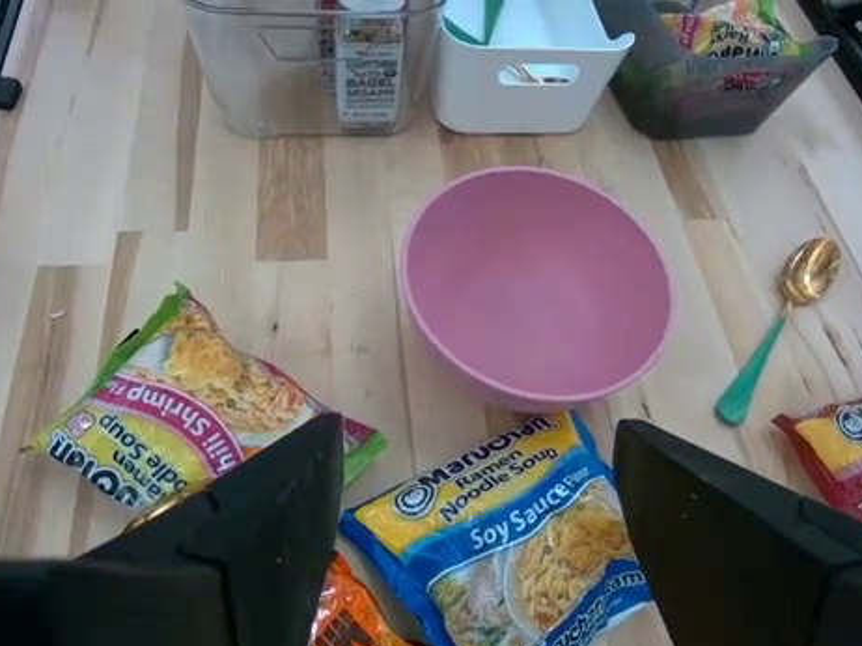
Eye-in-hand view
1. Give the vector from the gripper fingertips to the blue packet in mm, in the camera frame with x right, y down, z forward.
(28, 70, 169)
